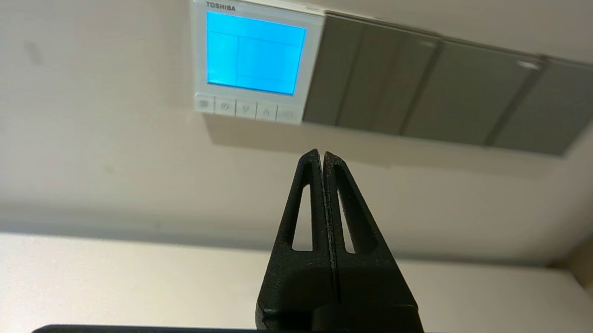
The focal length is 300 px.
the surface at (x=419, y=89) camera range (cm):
22.9
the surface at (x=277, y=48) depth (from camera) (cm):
20.3
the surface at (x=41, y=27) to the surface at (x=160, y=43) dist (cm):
7.9
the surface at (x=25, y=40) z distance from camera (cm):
21.1
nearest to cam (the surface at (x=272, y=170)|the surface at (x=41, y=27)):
surface at (x=41, y=27)
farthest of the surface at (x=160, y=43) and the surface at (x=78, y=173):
surface at (x=78, y=173)
